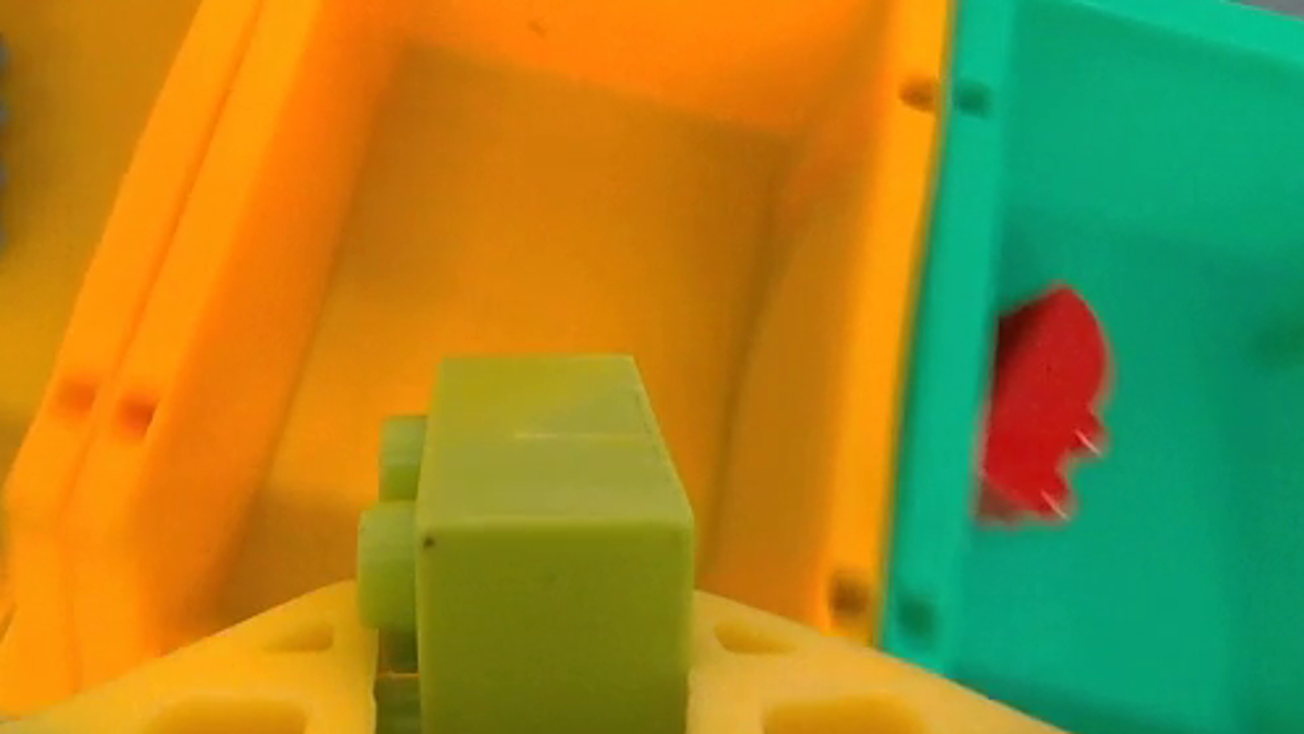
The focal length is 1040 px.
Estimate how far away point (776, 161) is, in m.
0.254
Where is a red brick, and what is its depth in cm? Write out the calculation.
Pixel: (1039, 401)
Edges: (1034, 516), (1059, 286)
Size in the image = sqrt((1059 - 1034)**2 + (516 - 286)**2) = 231 px
Real size ~ 4.8 cm
Distance from the camera = focal length * real size / size in the image = 1040 * 4.8 / 231 = 21.6 cm
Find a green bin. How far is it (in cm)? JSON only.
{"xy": [1210, 153], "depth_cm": 21.6}
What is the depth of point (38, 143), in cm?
25.1
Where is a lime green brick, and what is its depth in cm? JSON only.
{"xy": [532, 548], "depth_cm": 6.5}
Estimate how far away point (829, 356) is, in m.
0.175
